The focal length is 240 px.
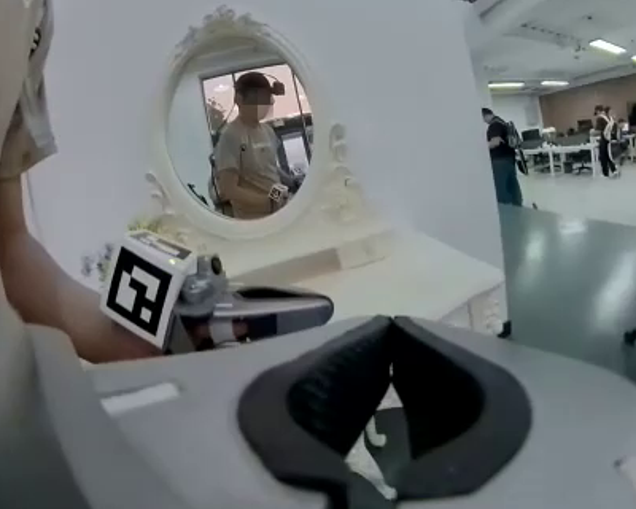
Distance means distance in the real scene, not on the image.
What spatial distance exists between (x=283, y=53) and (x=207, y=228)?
0.581m

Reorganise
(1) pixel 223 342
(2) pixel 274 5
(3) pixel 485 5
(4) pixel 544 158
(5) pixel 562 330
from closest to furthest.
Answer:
(1) pixel 223 342, (2) pixel 274 5, (5) pixel 562 330, (3) pixel 485 5, (4) pixel 544 158

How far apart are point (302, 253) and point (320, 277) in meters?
0.091

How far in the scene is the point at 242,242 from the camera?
0.761 m

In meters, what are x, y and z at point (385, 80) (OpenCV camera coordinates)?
(0.200, -0.584, 0.647)

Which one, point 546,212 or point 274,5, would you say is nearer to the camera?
point 274,5

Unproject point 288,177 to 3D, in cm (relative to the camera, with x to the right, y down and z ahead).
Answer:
(-10.0, -23.9, 75.1)

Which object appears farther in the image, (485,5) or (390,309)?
(485,5)

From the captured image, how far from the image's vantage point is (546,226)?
1792 mm

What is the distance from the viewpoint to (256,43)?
596mm

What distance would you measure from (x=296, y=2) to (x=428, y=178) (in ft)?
2.571

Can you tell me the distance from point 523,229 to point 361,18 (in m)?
2.564

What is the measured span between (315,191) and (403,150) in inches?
13.22

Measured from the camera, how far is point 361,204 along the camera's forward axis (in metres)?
0.749

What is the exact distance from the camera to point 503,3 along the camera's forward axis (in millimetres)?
1156

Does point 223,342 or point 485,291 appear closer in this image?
point 223,342

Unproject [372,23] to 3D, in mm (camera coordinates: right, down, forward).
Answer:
(136, -790, 574)

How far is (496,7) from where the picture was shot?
1.252 metres

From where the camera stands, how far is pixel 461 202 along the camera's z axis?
795mm

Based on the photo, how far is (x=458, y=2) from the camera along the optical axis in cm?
153.1

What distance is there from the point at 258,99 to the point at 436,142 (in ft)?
2.098

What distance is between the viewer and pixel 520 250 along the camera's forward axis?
5.497 ft

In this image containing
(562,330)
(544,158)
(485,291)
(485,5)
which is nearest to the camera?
(485,291)
